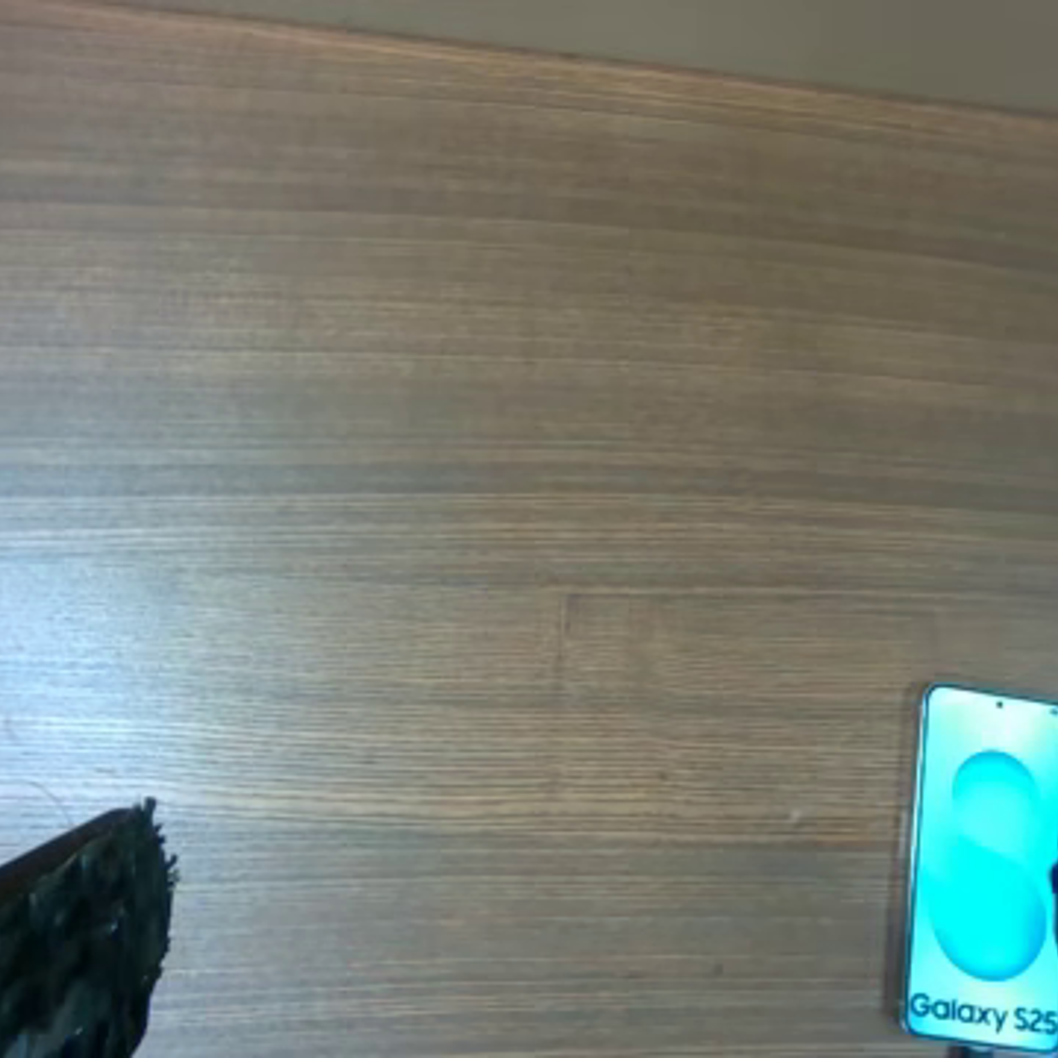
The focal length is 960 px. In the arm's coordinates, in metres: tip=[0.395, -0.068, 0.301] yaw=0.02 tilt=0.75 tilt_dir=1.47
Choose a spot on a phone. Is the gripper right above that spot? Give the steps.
Phone: at (991, 809)
Going straight down, the gripper lands at: (539, 827)
Offset right in the picture ≈ 0.199 m
Offset up in the picture ≈ 0.008 m
Picture right, in the arm's axes = (cos(yaw), sin(yaw)) = (cos(0.02), sin(0.02)) = (1.000, 0.020)
Picture up, in the arm's axes = (-sin(yaw), cos(yaw)) = (-0.020, 1.000)
Move = offset right × picture right + offset up × picture up = 0.199 × (1.000, 0.020) + 0.008 × (-0.020, 1.000) = (0.199, 0.012) m
New position = tip + move = (0.395, -0.068) + (0.199, 0.012) = (0.594, -0.056) m
Distance to move = √(0.199² + 0.012²) = 0.199 m
Lined up (within 0.02 m)? 0.199 ≥ 0.02, so no
